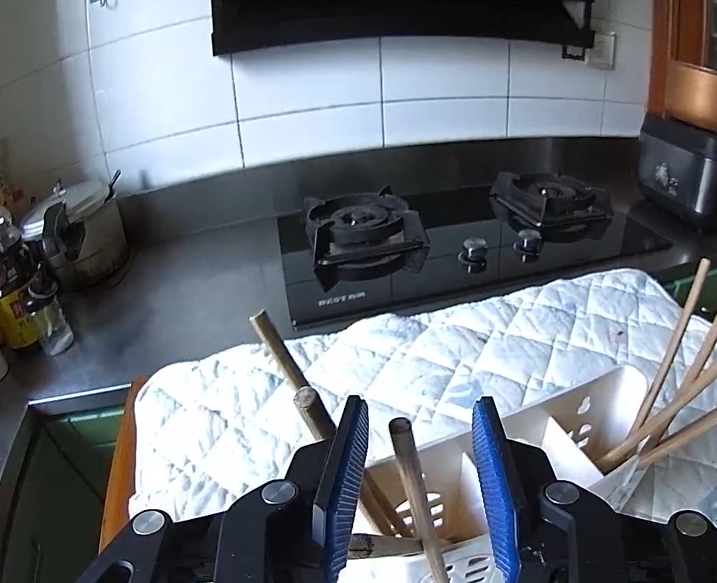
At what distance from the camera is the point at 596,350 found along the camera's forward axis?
0.467 meters

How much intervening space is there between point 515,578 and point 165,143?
1.017 m

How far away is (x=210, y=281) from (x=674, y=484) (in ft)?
2.437

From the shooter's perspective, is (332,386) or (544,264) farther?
(544,264)

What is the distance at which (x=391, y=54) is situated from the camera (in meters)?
0.885

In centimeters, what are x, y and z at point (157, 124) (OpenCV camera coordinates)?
(-46.0, -36.7, 85.4)

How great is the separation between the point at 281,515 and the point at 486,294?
607 millimetres

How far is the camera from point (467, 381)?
44.7 centimetres

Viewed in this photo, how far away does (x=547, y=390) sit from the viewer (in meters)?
0.426

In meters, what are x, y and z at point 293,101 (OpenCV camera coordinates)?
(-0.153, -0.418, 0.902)

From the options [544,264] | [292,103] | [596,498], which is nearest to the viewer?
[596,498]

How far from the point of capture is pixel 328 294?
673 mm

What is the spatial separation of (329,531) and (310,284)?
63.3 centimetres

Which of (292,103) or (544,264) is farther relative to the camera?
(292,103)

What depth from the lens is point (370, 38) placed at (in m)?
0.858

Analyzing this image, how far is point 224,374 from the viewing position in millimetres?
497

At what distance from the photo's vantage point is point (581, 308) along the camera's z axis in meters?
0.538

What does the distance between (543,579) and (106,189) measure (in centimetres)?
95.5

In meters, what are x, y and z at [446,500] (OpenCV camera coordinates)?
(0.051, 0.129, 0.245)

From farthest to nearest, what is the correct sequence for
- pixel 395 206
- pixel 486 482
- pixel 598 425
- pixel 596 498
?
pixel 395 206 > pixel 598 425 > pixel 486 482 > pixel 596 498

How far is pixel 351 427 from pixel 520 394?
36.8 cm

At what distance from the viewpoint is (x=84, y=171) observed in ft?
2.803

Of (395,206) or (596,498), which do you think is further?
(395,206)
